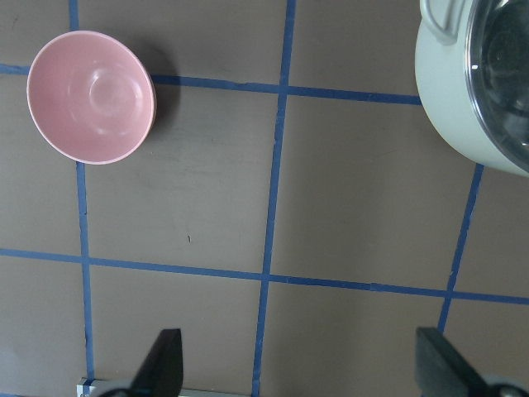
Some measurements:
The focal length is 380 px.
The gap from the gripper tips to the pink bowl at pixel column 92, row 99 is around 0.387 m.
To grasp the pot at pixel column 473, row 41, the jaws have to slide right.
Along the gripper's pointing direction, the pot lies ahead of the fingertips by 0.158 m.
In this camera frame, the fingers aim at the pot once they move up.
